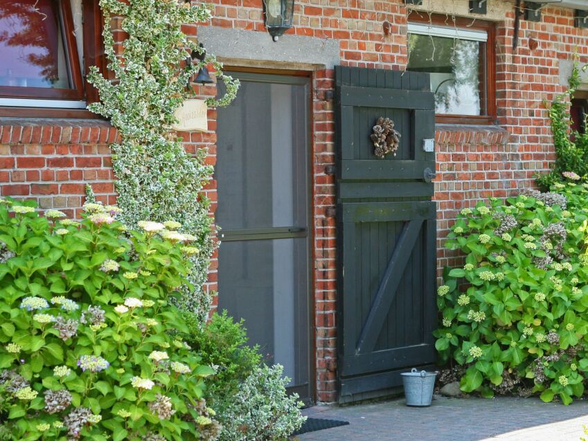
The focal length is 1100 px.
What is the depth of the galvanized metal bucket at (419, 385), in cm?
796.9
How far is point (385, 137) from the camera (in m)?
8.195
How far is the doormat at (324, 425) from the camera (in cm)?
732.4
